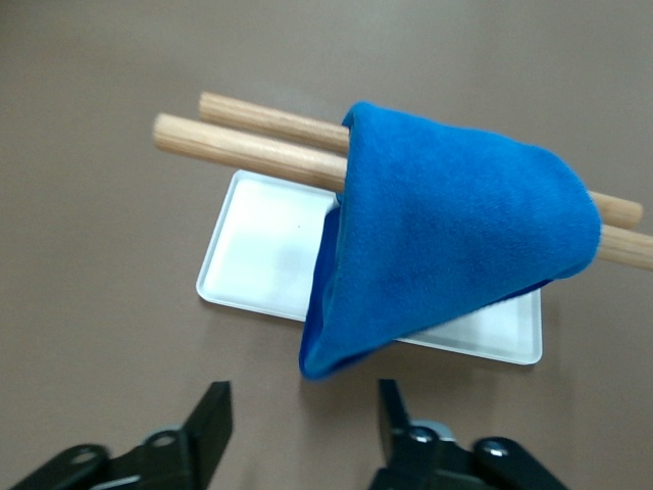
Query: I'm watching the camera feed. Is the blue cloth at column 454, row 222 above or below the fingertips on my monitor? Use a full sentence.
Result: In the camera image, the blue cloth at column 454, row 222 is above the fingertips.
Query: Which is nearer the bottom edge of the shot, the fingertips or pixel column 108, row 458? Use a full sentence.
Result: Pixel column 108, row 458 is nearer the bottom of the shot than the fingertips.
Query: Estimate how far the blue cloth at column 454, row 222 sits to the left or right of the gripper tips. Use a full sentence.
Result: The off-center distance of the blue cloth at column 454, row 222 from the gripper centerline is 0.057m to the right.
